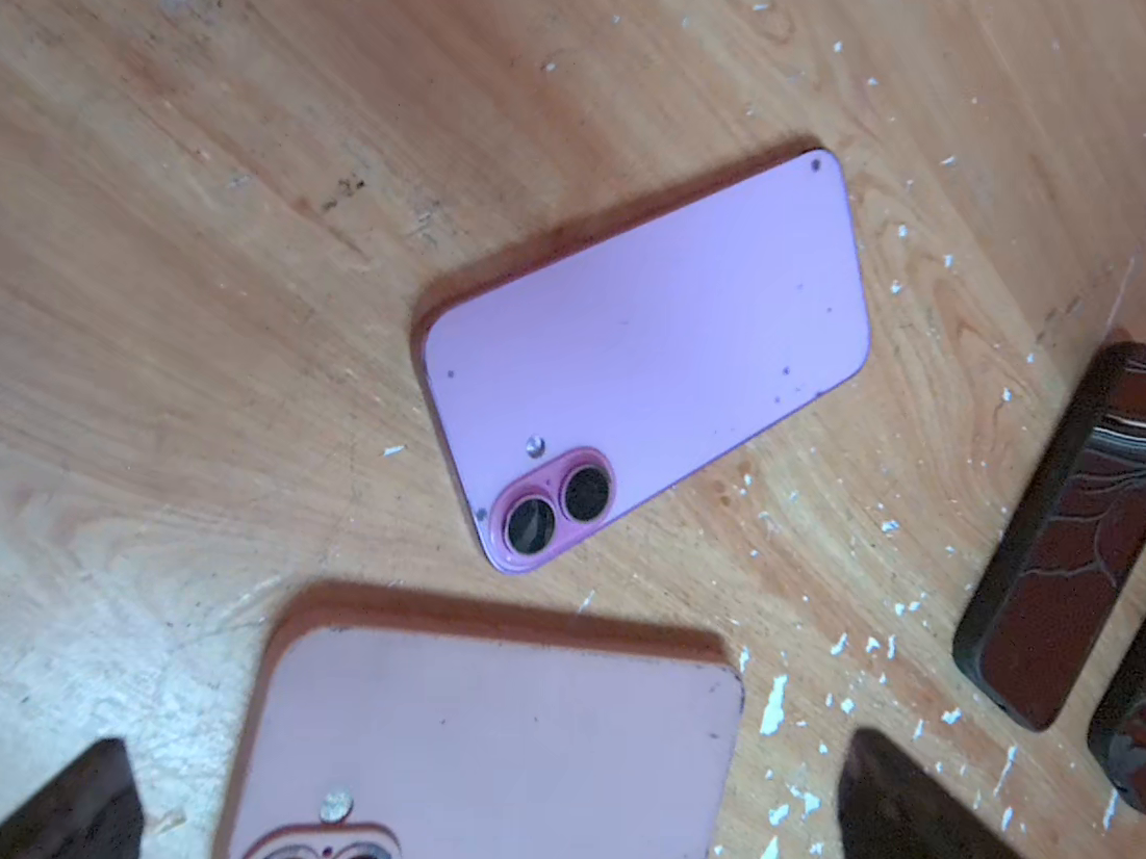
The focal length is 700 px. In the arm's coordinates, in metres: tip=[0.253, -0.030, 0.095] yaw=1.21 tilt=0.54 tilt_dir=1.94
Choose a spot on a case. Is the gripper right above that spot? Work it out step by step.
Case: at (477, 776)
Going straight down, the gripper lands at: (324, 555)
Gap right in the picture ~ 0.036 m
Gap up in the picture ~ -0.059 m
Picture right, in the arm's axes = (cos(yaw), sin(yaw)) = (cos(1.21), sin(1.21)) = (0.353, 0.936)
Picture up, in the arm's axes = (-sin(yaw), cos(yaw)) = (-0.936, 0.353)
Move = gap right * picture right + gap up * picture up = 0.036 * (0.353, 0.936) + (-0.059) * (-0.936, 0.353) = (0.068, 0.013) m
Goal = tip + move = (0.253, -0.030) + (0.068, 0.013) = (0.321, -0.017) m
Length of the move = sqrt(0.068**2 + 0.013**2) = 0.069 m
Lined up (within 0.02 m)? 0.069 >= 0.02, so no
